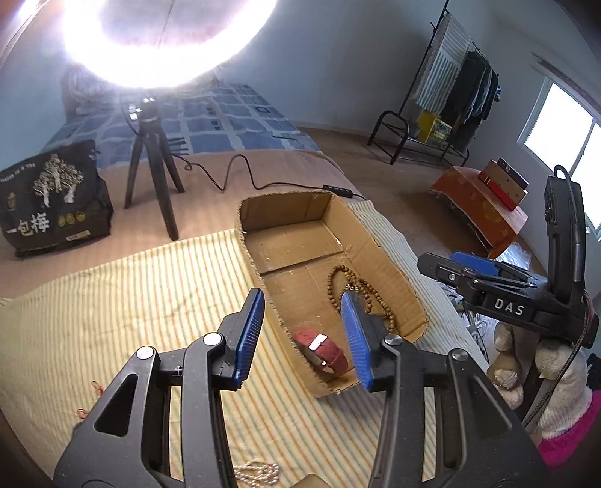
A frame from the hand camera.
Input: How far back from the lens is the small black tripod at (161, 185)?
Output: The depth is 27.6 centimetres.
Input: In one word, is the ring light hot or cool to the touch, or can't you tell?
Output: Unknown
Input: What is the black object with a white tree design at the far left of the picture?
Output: It's a black fabric bag.
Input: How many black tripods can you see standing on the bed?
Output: Just one
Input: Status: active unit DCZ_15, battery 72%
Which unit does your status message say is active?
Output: The active unit is DCZ_15.
